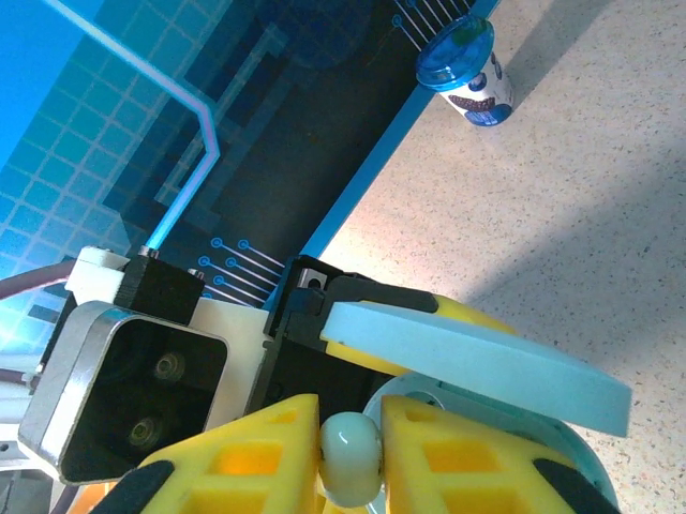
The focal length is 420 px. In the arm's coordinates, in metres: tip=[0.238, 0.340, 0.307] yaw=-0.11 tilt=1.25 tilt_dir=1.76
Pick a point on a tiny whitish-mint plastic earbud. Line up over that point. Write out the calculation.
Tiny whitish-mint plastic earbud: pixel (351, 466)
Where the gripper would land: (350, 417)
Error right in the picture ~ 0.005 m
Error up in the picture ~ -0.012 m
Picture right, in the arm's axes = (cos(yaw), sin(yaw)) = (cos(-0.11), sin(-0.11)) = (0.994, -0.110)
Picture up, in the arm's axes = (-sin(yaw), cos(yaw)) = (0.110, 0.994)
Move = error right * picture right + error up * picture up = 0.005 * (0.994, -0.110) + (-0.012) * (0.110, 0.994) = (0.004, -0.012) m
Goal = tip + move = (0.238, 0.340) + (0.004, -0.012) = (0.242, 0.328) m
Distance to move = sqrt(0.004**2 + (-0.012)**2) = 0.013 m
Already lined up (within 0.02 m)? 0.013 < 0.02, so yes
